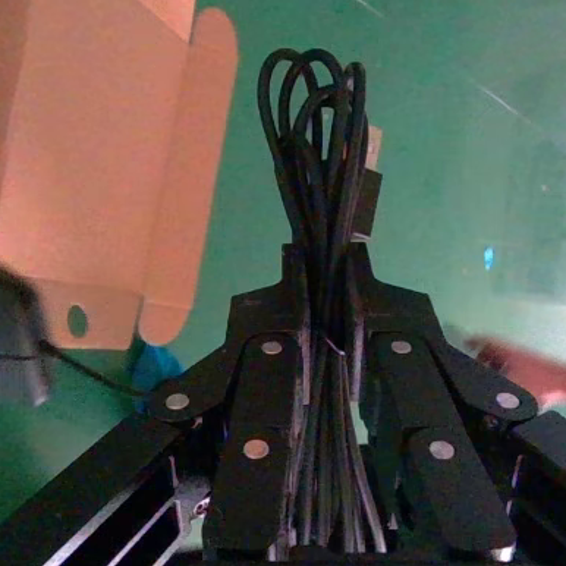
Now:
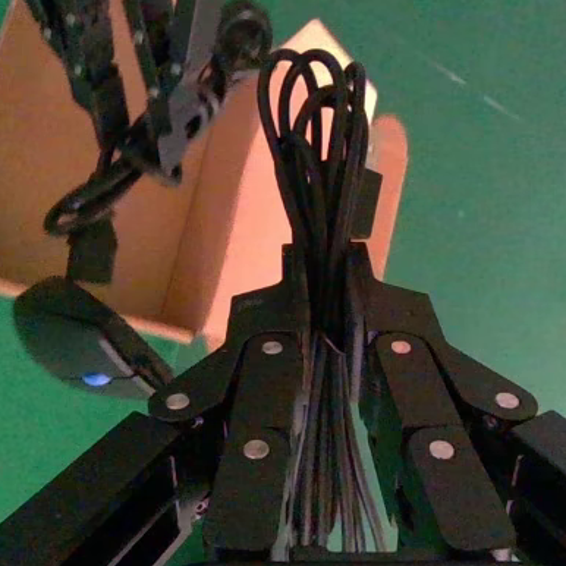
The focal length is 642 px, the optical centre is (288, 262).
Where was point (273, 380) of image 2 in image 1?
on the gripper
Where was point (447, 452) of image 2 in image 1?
on the gripper
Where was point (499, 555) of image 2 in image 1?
on the gripper
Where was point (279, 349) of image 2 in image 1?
on the gripper
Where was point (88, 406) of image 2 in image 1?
out of view
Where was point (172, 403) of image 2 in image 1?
on the gripper
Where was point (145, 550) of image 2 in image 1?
on the gripper
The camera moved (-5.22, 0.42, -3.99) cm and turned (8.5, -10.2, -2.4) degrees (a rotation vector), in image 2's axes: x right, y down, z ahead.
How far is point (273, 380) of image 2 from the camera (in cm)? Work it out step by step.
In image 1: it moves with the camera, so can't triangulate
Estimated depth ≈ 10.5 cm
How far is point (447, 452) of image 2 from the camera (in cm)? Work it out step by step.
In image 1: it moves with the camera, so can't triangulate
Estimated depth ≈ 8.7 cm
